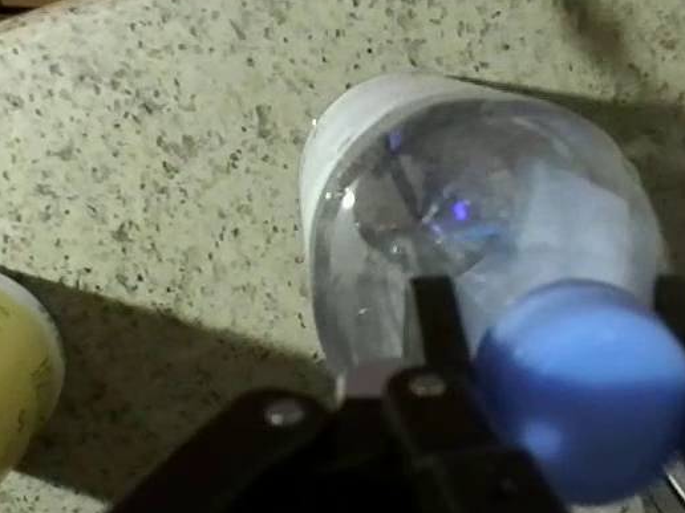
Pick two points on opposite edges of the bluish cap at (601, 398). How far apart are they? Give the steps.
Real size ≈ 3.3 cm
Edges: (511, 306), (664, 463)
Apparent size = √((664 − 511)² + (463 − 306)²) = 219 px
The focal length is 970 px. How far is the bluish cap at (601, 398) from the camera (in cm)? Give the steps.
Depth = focal length × real size ÷ apparent size = 970 × 3.3 ÷ 219 = 14.6 cm
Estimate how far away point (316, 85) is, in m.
0.387
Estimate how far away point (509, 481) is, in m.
0.099
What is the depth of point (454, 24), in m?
0.383
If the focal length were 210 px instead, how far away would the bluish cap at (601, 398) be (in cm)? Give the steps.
Depth = focal length × real size ÷ apparent size = 210 × 3.3 ÷ 219 = 3.2 cm
